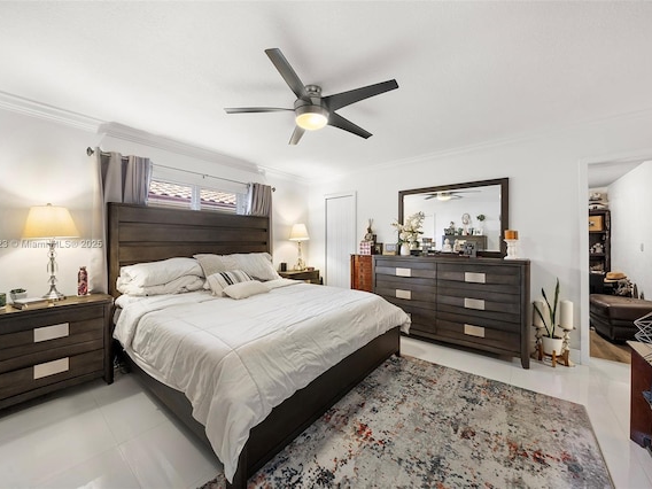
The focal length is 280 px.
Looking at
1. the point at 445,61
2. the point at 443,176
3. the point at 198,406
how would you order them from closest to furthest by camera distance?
the point at 198,406, the point at 445,61, the point at 443,176

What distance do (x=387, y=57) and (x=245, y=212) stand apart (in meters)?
2.99

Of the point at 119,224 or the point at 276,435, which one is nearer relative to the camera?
the point at 276,435

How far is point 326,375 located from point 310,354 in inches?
13.8

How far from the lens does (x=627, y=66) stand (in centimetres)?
195

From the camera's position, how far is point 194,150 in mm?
3571

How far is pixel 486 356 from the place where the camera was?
124 inches

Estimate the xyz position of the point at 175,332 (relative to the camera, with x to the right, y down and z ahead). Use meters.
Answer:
(-1.01, 0.58, 1.82)

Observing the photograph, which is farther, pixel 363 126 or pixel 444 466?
pixel 363 126

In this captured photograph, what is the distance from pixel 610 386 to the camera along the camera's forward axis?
249cm

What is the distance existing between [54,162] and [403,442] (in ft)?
12.4

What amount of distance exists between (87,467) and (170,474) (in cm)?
50

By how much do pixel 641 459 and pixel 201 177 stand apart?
4652 millimetres

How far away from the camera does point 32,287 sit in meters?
2.46

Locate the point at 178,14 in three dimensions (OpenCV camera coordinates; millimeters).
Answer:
(-806, -1253, 1487)

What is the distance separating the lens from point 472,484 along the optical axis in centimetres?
146

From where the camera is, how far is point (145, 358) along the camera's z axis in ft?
6.51

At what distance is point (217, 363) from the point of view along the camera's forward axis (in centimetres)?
146

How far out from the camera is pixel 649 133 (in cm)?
266

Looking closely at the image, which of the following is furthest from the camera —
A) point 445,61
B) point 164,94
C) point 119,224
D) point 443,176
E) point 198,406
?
point 443,176

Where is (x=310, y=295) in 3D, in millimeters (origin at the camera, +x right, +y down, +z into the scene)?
(-164, 525, 2828)

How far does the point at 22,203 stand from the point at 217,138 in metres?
1.87

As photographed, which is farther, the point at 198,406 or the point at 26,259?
the point at 26,259
